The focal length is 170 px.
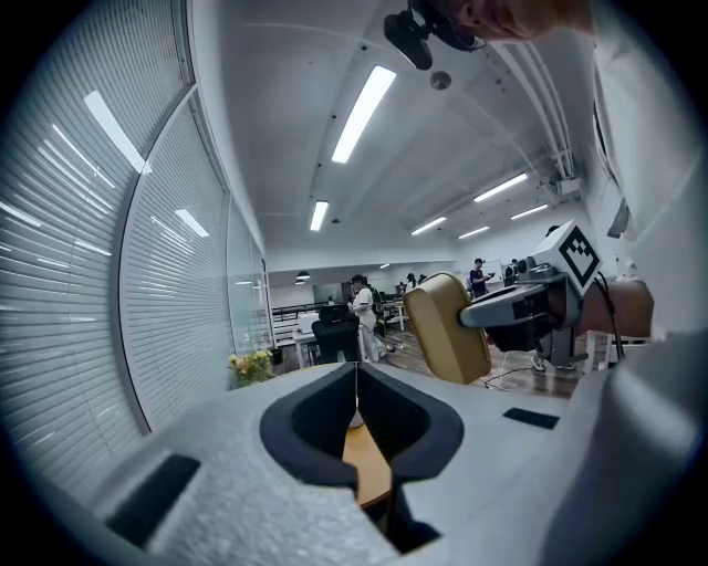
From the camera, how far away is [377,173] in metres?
3.296

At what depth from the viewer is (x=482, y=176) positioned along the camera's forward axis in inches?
128.20

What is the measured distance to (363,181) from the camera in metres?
3.551

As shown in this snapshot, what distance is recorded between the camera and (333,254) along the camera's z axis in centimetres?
516.4

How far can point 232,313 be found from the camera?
135.4cm

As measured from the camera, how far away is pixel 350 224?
5340mm

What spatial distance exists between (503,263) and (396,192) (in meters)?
4.711

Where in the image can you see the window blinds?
(66, 276)

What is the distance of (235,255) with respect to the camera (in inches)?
62.31

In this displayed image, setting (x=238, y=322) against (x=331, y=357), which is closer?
(x=238, y=322)

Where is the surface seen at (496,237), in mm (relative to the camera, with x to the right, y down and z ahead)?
(5307, -1743, 5064)

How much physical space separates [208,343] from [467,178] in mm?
5563

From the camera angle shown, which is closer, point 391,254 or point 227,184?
point 227,184

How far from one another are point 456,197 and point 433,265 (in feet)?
9.324

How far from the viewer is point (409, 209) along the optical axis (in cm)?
499.5

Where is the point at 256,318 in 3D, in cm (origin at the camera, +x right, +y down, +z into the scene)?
(-158.1, 57.2, 243.2)

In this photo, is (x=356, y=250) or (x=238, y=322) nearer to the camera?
(x=238, y=322)

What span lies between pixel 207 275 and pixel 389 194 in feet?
14.540
